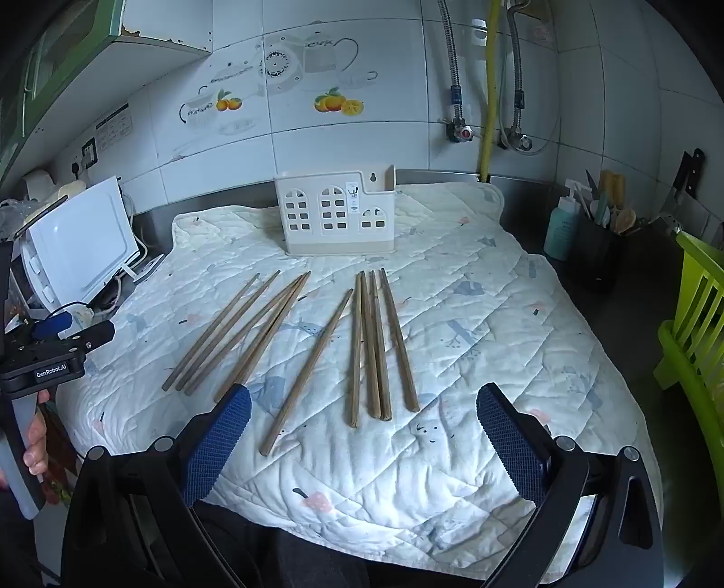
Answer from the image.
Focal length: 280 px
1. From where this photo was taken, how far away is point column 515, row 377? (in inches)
Approximately 9 inches.
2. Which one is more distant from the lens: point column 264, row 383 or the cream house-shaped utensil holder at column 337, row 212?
The cream house-shaped utensil holder at column 337, row 212.
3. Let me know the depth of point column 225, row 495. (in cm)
Approximately 18 centimeters.
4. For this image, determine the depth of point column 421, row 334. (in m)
Approximately 0.30 meters.
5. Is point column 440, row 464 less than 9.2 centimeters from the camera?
No.
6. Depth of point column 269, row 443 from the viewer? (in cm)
Approximately 20 centimeters.
